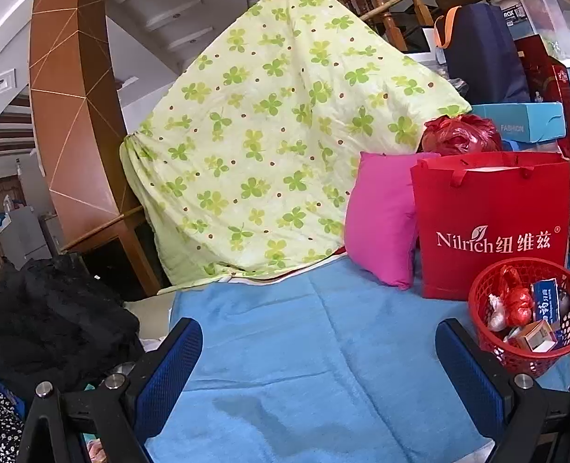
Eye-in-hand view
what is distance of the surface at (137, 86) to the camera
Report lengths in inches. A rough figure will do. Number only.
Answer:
143
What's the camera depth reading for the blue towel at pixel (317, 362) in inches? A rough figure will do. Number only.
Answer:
23
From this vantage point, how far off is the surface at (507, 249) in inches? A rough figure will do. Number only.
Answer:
17
